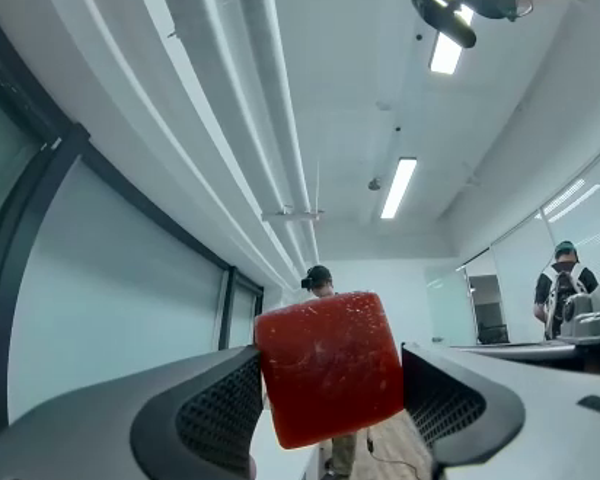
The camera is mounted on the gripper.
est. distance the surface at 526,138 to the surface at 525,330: 2.56 metres
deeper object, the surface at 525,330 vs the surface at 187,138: The surface at 525,330
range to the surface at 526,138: 1.73 metres
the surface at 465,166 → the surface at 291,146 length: 3.12 metres
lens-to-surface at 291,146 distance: 1.01 metres
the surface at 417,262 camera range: 3.75 metres
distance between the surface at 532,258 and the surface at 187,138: 3.64 metres
